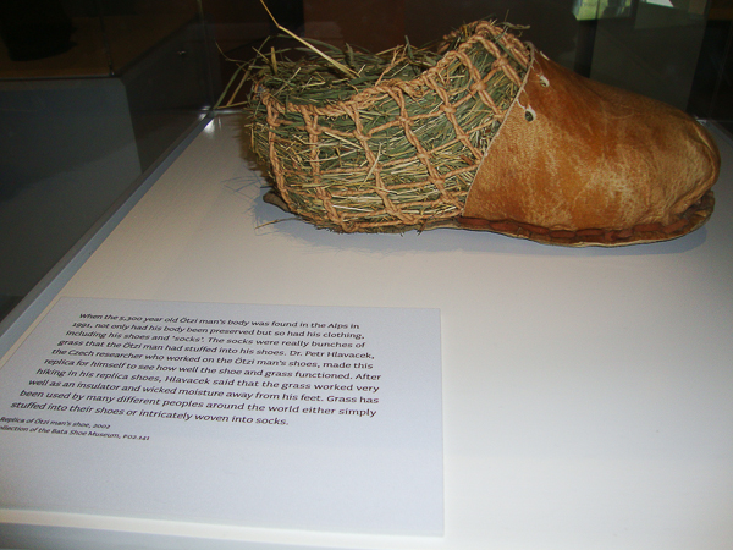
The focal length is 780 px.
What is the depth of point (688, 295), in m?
0.494
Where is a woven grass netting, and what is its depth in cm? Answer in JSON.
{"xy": [384, 126], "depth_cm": 48.7}
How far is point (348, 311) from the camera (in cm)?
47.9
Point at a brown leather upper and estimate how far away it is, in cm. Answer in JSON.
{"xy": [590, 157], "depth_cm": 49.7}
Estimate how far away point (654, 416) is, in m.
0.416
